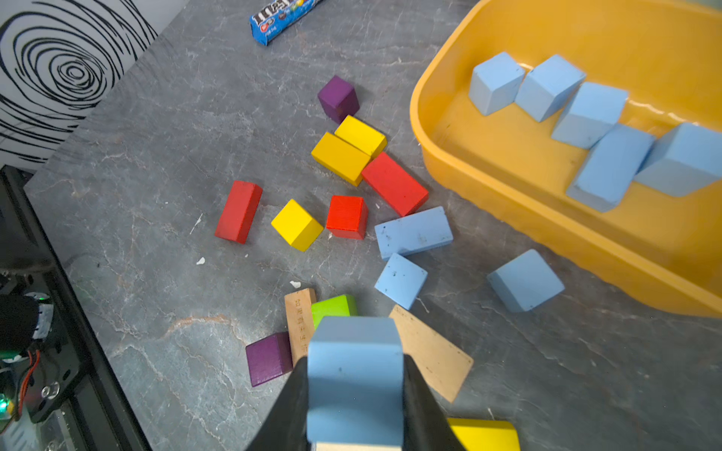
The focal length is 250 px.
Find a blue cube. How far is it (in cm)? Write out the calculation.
Location: (600, 185)
Edge pixels: (588, 206), (632, 128)
Size in pixels = √((632 − 588)² + (206 − 128)²) = 90 px
Real size ≈ 6.3 cm
Depth = focal length × real size / size in pixels = 250 × 6.3 / 90 = 17.5 cm
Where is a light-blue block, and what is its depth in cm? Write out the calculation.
Location: (354, 346)
Edge pixels: (308, 380), (402, 381)
Size in pixels = √((402 − 308)² + (381 − 380)²) = 94 px
Real size ≈ 2.9 cm
Depth = focal length × real size / size in pixels = 250 × 2.9 / 94 = 7.7 cm
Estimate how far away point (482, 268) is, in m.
0.205
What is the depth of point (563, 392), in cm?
17.1
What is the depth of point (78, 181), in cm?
36.9
